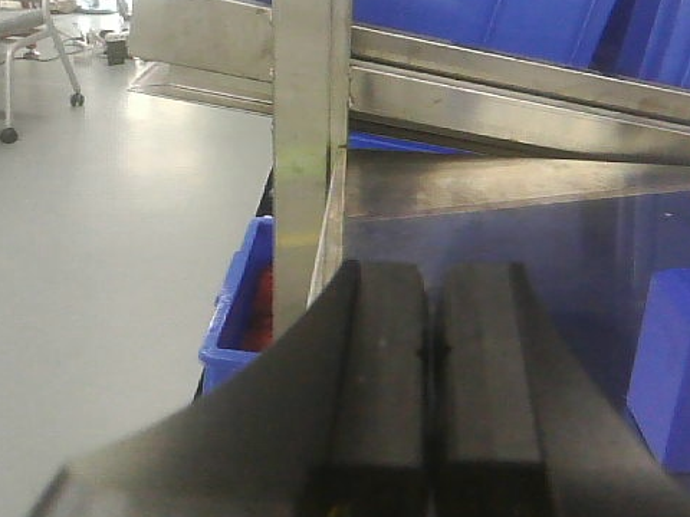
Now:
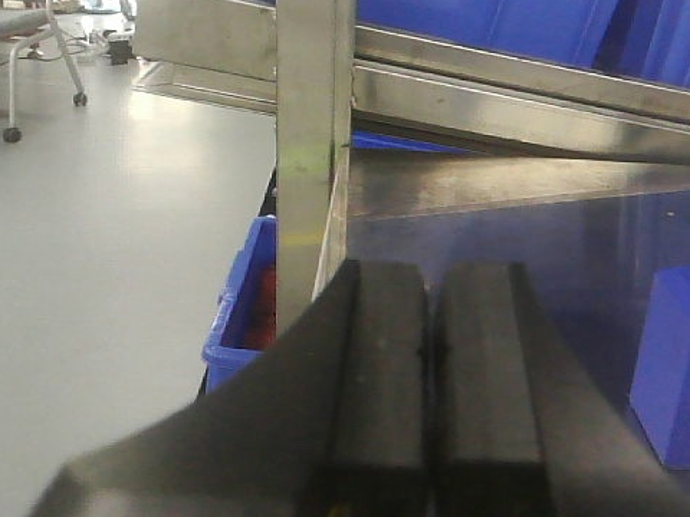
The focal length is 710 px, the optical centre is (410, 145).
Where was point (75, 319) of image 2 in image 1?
[72, 320]
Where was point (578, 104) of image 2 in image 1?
[575, 104]
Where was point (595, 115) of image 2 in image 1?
[592, 115]
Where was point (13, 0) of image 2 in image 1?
[10, 0]
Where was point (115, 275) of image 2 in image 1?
[112, 275]
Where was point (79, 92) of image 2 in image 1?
[76, 93]
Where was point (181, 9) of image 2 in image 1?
[177, 9]
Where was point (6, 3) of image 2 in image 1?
[3, 3]
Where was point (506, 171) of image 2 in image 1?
[503, 172]
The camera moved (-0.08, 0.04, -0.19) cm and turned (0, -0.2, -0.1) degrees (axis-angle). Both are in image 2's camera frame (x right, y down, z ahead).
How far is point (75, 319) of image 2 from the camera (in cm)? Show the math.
In image 1: (72, 320)
Lens distortion: small
Corrected for the turn = (72, 320) rotated by (0, 0.2, 0.1) degrees = (75, 319)
Shift in x = 75 - 75 = 0 px, too small to triangulate
Depth: about 149.8 cm
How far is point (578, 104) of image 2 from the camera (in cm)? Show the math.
In image 1: (575, 104)
Lens distortion: small
Corrected for the turn = (575, 104) rotated by (0, 0.2, 0.1) degrees = (578, 104)
Shift in x = 578 - 578 = 0 px, too small to triangulate
Depth: about 66.7 cm
